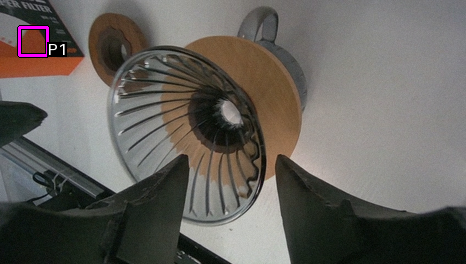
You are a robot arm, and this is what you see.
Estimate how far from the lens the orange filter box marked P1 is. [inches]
12.6 in
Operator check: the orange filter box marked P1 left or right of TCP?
Left
